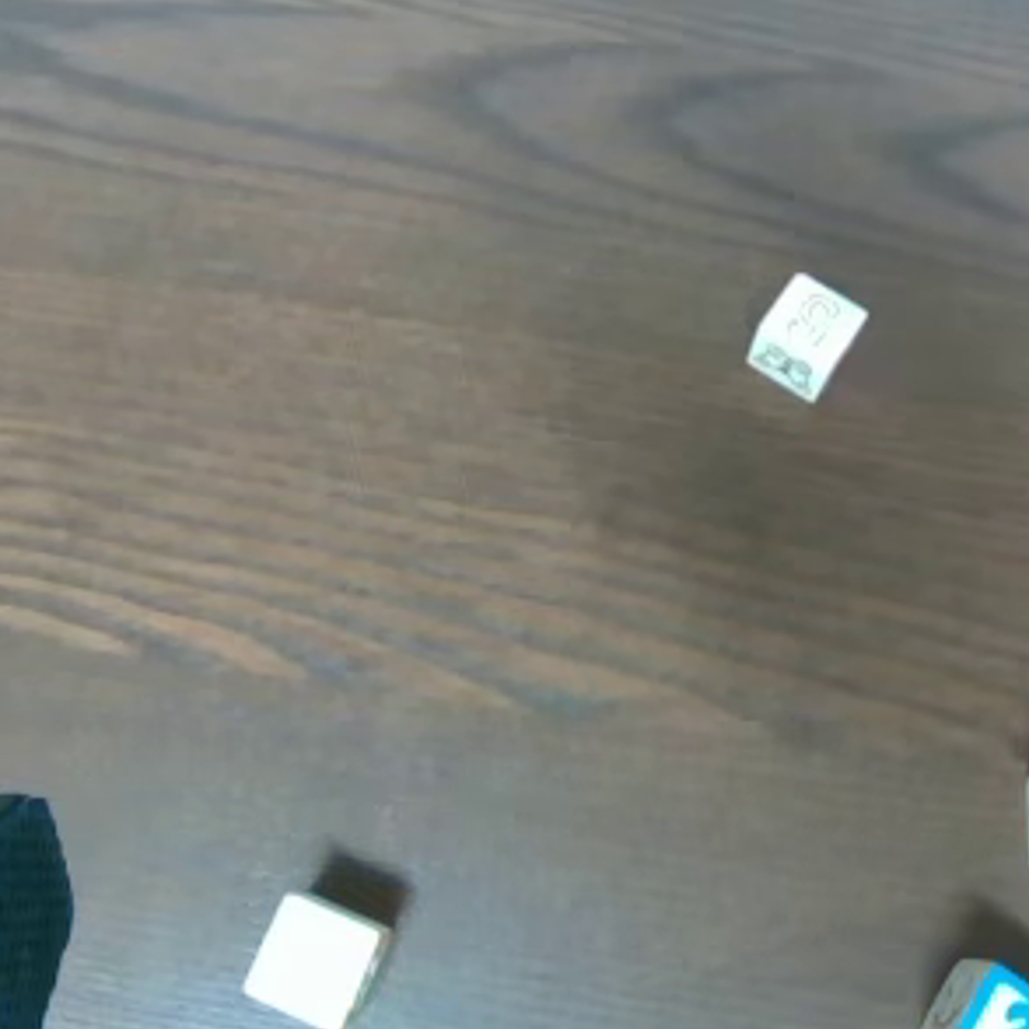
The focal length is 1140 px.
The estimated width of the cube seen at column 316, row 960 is 1.3 inches.
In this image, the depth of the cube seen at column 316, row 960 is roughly 13.0 inches.
